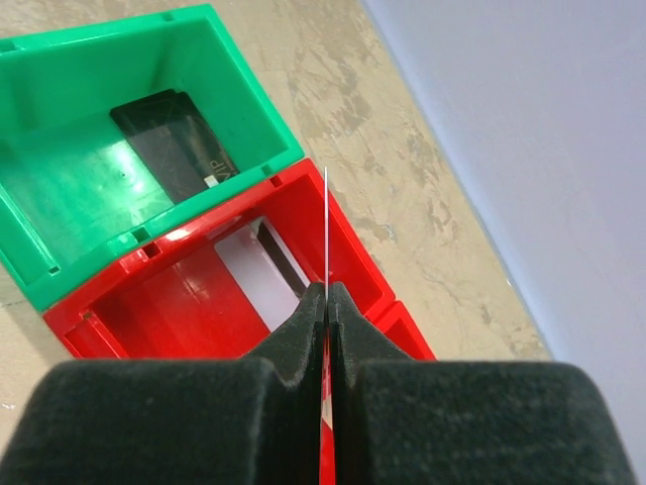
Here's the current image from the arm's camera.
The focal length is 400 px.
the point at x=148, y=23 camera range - 9 inches
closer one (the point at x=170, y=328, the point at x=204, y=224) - the point at x=204, y=224
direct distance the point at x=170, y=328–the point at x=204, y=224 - 4 inches
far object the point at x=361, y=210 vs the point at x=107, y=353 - the point at x=361, y=210
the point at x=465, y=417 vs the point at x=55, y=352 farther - the point at x=55, y=352
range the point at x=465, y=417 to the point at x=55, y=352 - 11 inches
